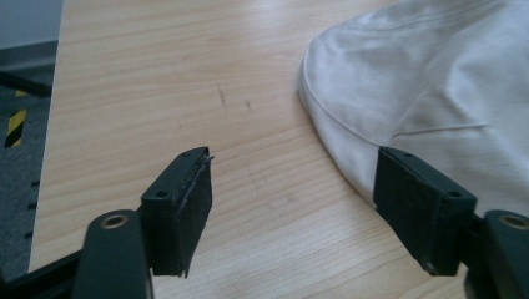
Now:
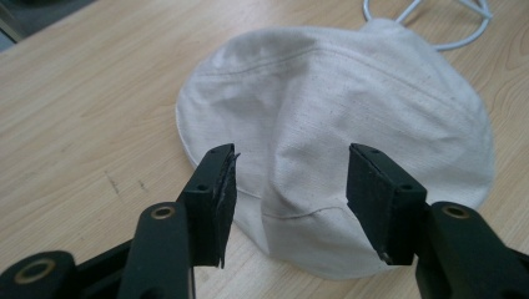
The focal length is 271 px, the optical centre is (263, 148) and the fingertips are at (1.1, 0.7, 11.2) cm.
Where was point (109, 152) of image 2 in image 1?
[224, 71]
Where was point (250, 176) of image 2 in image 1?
[370, 120]
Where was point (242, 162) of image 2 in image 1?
[365, 106]
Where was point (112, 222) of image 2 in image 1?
[212, 123]
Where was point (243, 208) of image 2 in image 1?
[351, 149]
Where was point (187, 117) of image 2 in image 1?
[318, 58]
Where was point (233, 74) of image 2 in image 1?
[380, 31]
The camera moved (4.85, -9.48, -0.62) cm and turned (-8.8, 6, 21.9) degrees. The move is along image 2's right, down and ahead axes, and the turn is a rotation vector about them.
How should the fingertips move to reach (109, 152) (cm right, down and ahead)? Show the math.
In image 1: (224, 71)
Lens distortion: small
Corrected for the turn = (224, 71) rotated by (8.8, -6, -21.9) degrees = (156, 50)
Parallax in y = 50 - 152 = -102 px
Pixels from centre = 50 - 148 = -98 px
Depth = (focal length × move down - pixels from centre × move ahead) / parallax = (271 × (-9.48) - (-98) × (-0.62)) / (-102) = (-2569.08 - 60.76) / (-102) = -2629.84 / (-102) = 25.8 cm
Right of the camera ≈ -14.8 cm
Down from the camera ≈ 0.3 cm
Offset = (right, down, depth) - fingertips = (-14.8, 0.3, 25.8) - (1.1, 0.7, 11.2) = (-15.9, -0.4, 14.6) cm
Would closing now pinch that exact spot? no
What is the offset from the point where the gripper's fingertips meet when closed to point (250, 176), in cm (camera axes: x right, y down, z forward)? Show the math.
In image 1: (370, 120)
Lens distortion: small
Corrected for the turn = (370, 120) rotated by (8.8, -6, -21.9) degrees = (317, 46)
Parallax in y = 46 - 176 = -130 px
Pixels from centre = 46 - 148 = -102 px
Depth = (focal length × move down - pixels from centre × move ahead) / parallax = (271 × (-9.48) - (-102) × (-0.62)) / (-130) = (-2569.08 - 63.24) / (-130) = -2632.32 / (-130) = 20.2 cm
Right of the camera = (x - centre x) × depth / focal length = (250 - 263) × 20.2 / 271 = -1.0 cm
Down from the camera = (y - centre y) × depth / focal length = (176 - 148) × 20.2 / 271 = 2.1 cm
Offset = (right, down, depth) - fingertips = (-1.0, 2.1, 20.2) - (1.1, 0.7, 11.2) = (-2.1, 1.4, 9.0) cm
Would closing now pinch that exact spot? no
